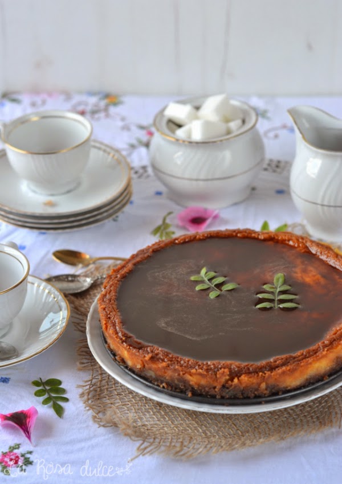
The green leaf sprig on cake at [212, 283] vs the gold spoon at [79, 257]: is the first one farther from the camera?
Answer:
No.
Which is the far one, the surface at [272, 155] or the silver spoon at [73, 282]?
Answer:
The surface at [272, 155].
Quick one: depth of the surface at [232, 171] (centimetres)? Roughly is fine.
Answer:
92 centimetres.
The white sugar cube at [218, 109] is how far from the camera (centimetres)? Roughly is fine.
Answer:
94 centimetres.
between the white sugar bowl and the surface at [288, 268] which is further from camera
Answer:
The white sugar bowl.
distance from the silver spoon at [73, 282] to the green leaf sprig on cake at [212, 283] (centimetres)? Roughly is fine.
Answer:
14 centimetres.
